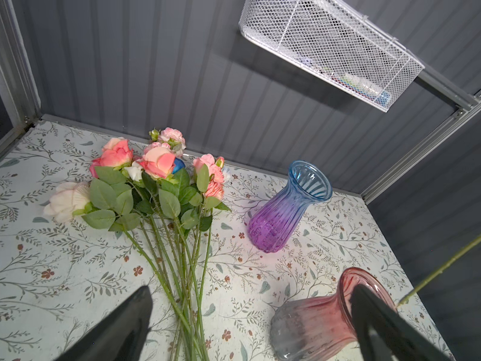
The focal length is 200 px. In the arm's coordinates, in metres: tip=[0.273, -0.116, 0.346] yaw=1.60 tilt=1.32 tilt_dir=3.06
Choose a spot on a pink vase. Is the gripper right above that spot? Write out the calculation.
Pink vase: pixel (312, 326)
Where the gripper would land: below the image
Offset right in the image ≈ 0.192 m
Offset up in the image ≈ 0.051 m
Image right, in the arm's axes = (cos(yaw), sin(yaw)) = (cos(1.60), sin(1.60)) = (-0.029, 1.000)
Image up, in the arm's axes = (-sin(yaw), cos(yaw)) = (-1.000, -0.029)
Move = offset right × image right + offset up × image up = 0.192 × (-0.029, 1.000) + 0.051 × (-1.000, -0.029) = (-0.057, 0.191) m
Goal = tip + move = (0.273, -0.116) + (-0.057, 0.191) = (0.216, 0.075) m
Length of the move = √((-0.057)² + 0.191²) = 0.199 m
Lined up (within 0.02 m)? 0.199 ≥ 0.02, so no
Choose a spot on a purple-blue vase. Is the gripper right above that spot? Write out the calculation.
Purple-blue vase: pixel (274, 222)
Where the gripper would land: below the image
Offset right in the image ≈ 0.156 m
Offset up in the image ≈ 0.238 m
Image right, in the arm's axes = (cos(yaw), sin(yaw)) = (cos(1.60), sin(1.60)) = (-0.029, 1.000)
Image up, in the arm's axes = (-sin(yaw), cos(yaw)) = (-1.000, -0.029)
Move = offset right × image right + offset up × image up = 0.156 × (-0.029, 1.000) + 0.238 × (-1.000, -0.029) = (-0.243, 0.149) m
Goal = tip + move = (0.273, -0.116) + (-0.243, 0.149) = (0.030, 0.033) m
Length of the move = √((-0.243)² + 0.149²) = 0.285 m
Lined up (within 0.02 m)? 0.285 ≥ 0.02, so no
